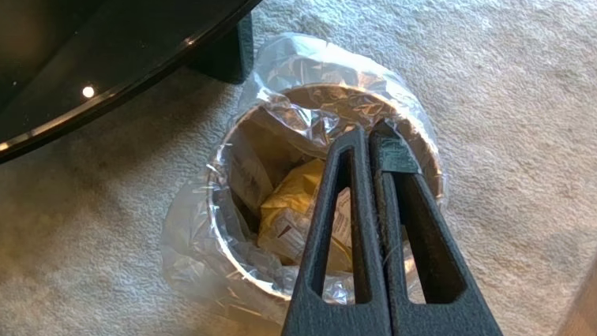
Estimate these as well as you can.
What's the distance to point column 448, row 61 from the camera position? Looks like 76.3 cm.
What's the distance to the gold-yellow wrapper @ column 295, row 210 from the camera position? Looks like 47.6 cm.
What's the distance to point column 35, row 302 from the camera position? Looks like 70.1 cm.
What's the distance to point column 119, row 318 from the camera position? Looks like 69.1 cm.
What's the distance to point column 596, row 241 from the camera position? Looks like 65.9 cm.
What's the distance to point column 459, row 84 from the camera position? Looks like 75.0 cm.
